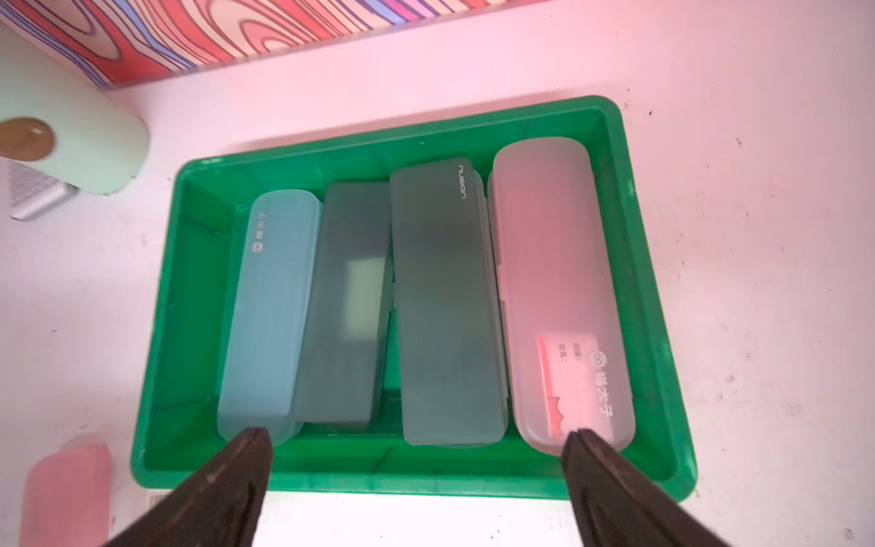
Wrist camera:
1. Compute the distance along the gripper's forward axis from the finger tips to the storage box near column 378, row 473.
61 mm
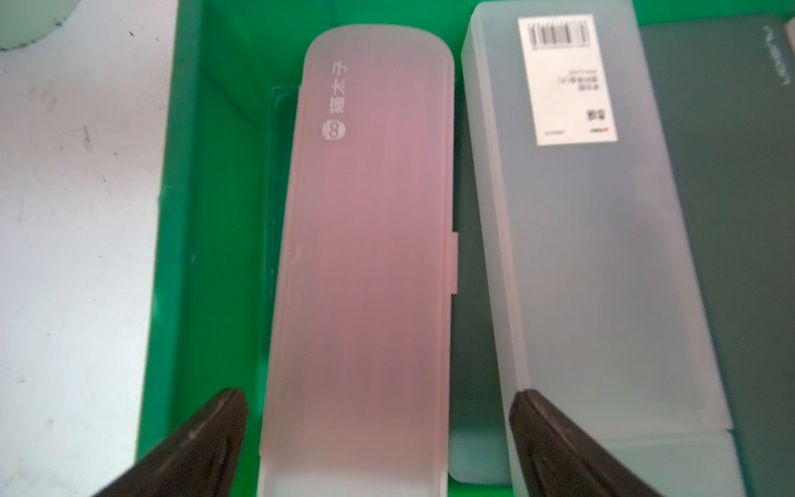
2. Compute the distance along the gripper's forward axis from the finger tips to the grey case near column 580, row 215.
45 mm
